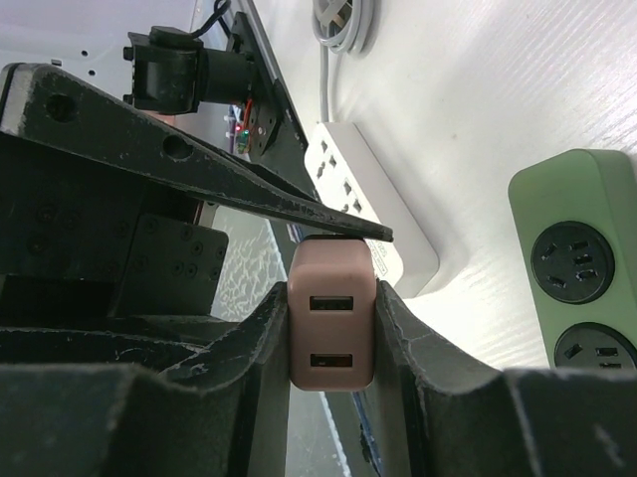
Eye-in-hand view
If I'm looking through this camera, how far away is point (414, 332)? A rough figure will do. 0.10 m
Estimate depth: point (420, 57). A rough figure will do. 0.30 m
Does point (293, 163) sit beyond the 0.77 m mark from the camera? no
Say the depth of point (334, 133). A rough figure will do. 0.35 m
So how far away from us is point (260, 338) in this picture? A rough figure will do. 0.09 m
